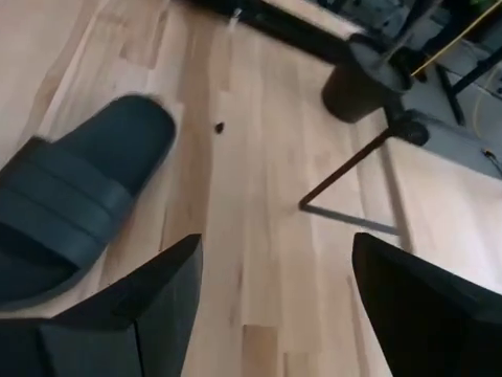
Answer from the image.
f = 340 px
Someone sees this photo reflected in a mirror. Which half, left or right, should they look at to find the black slide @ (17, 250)? Right
If the gripper's lateral error is its position minus the black slide's, with rightward positive in the camera view, is that error positive or negative? Positive
